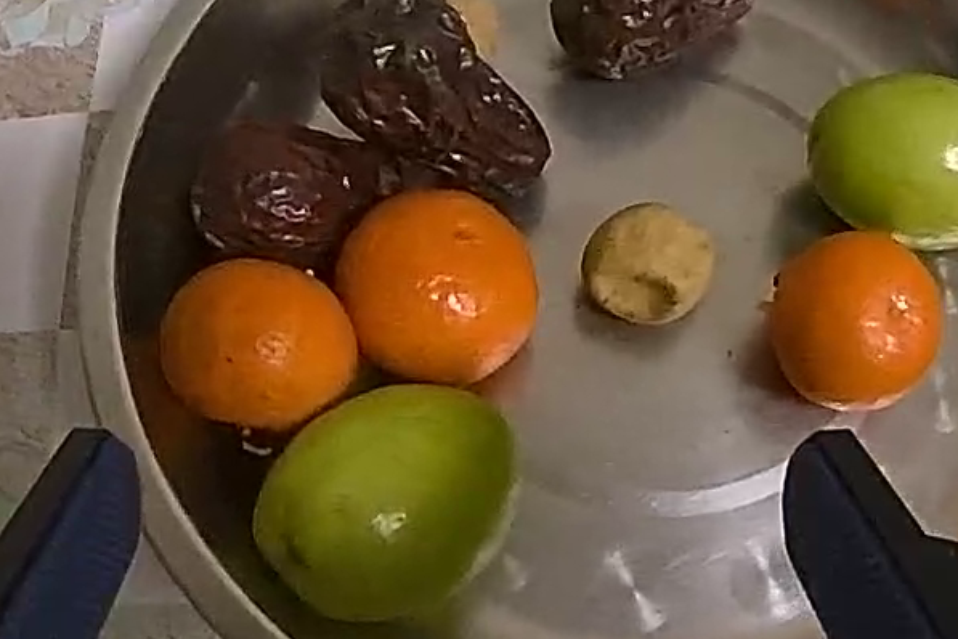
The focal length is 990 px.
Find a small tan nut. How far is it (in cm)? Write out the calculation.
Pixel: (650, 264)
Endpoints: (595, 231), (698, 299)
Apparent span = sqrt((698 - 595)**2 + (299 - 231)**2) = 123 px
True span ~ 2.5 cm
Distance from the camera = focal length * true span / apparent span = 990 * 2.5 / 123 = 20.1 cm
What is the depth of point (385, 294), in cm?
18.0
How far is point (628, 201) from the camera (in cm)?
22.3
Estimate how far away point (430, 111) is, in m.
0.197
